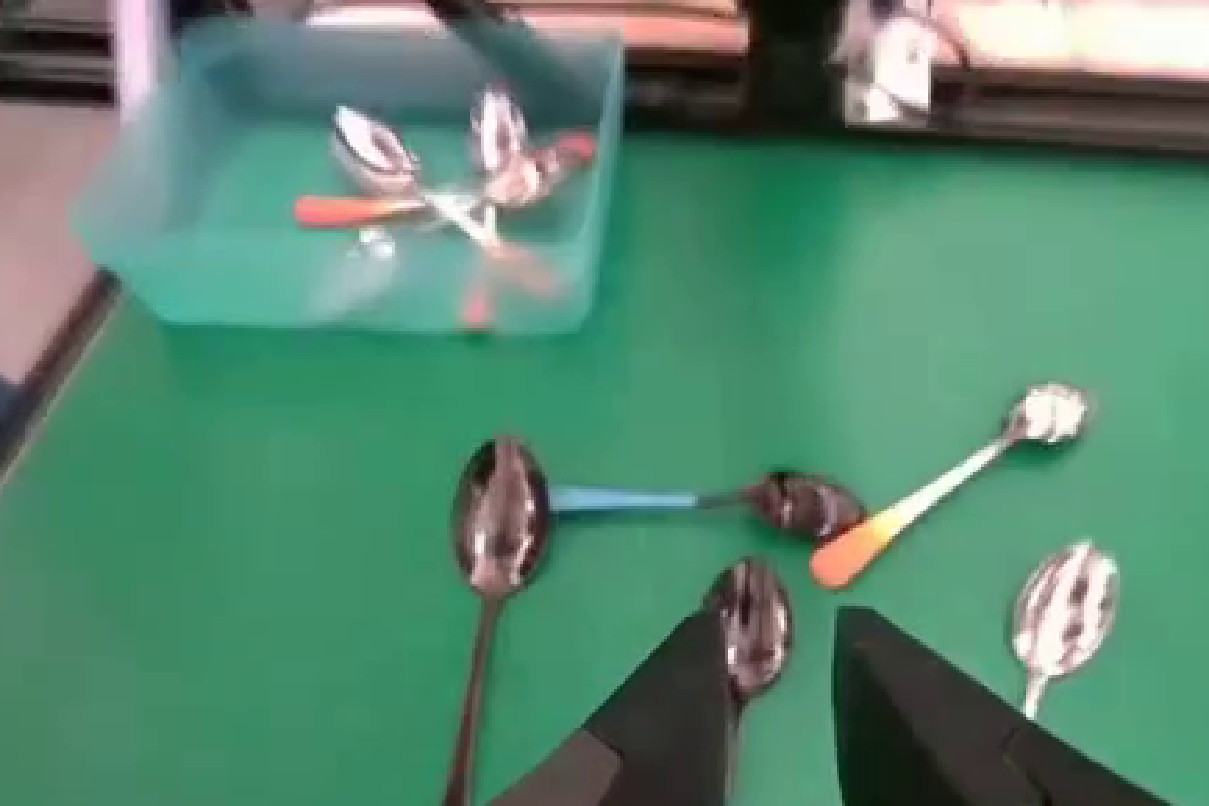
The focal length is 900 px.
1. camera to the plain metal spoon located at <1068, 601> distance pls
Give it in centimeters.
35.9 cm
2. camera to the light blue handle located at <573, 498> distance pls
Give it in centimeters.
40.6 cm
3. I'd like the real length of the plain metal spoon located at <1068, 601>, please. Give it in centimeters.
5.6 cm
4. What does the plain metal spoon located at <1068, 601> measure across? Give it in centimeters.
3.7 cm
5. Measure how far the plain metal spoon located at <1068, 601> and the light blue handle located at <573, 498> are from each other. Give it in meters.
0.213 m
